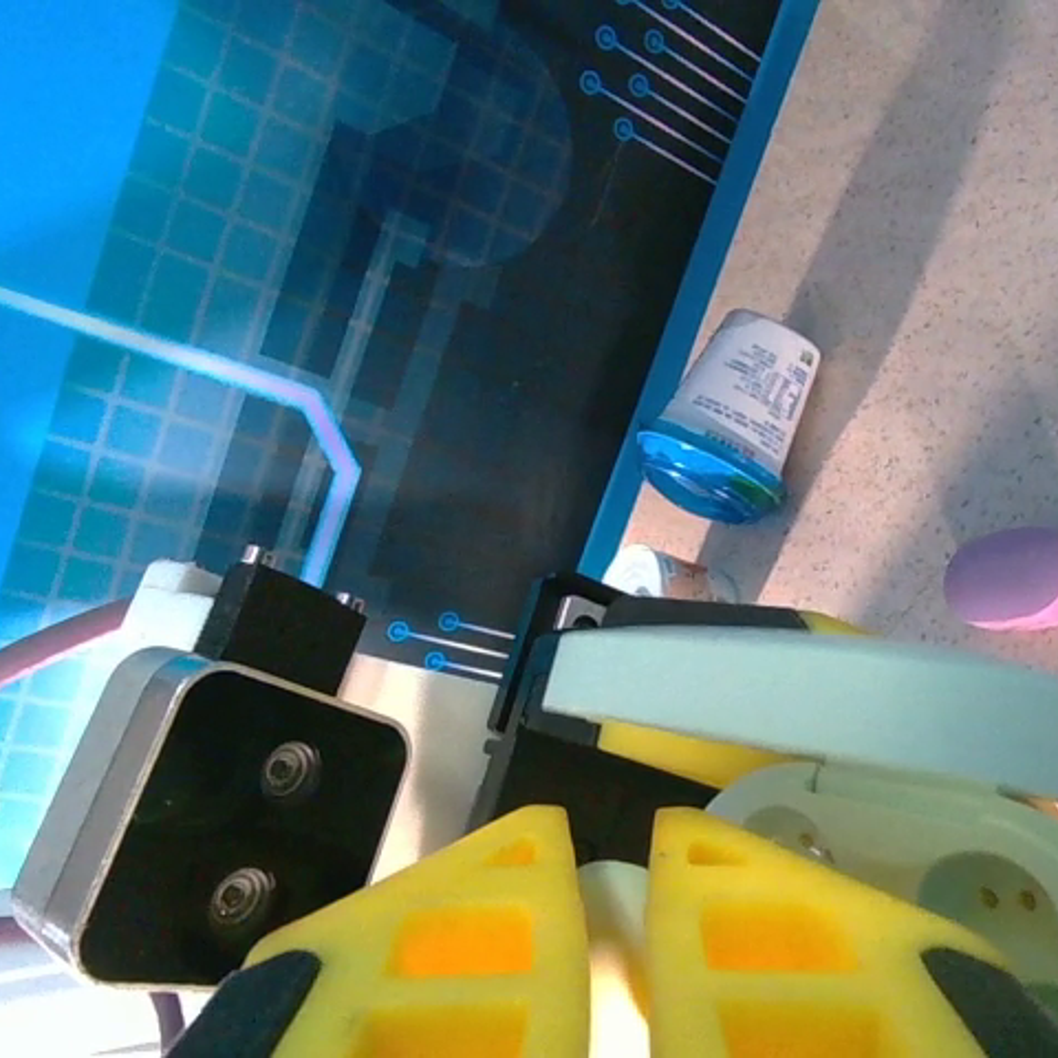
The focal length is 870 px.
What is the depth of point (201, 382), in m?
0.606
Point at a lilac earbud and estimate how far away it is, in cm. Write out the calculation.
Pixel: (1026, 578)
Opposite edges: (1019, 527), (1019, 629)
Apparent size = 629 - 527 = 102 px
Physical size ~ 4.3 cm
Depth = focal length * physical size / apparent size = 870 * 4.3 / 102 = 36.7 cm
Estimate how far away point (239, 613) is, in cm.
12.9
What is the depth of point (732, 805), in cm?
10.7
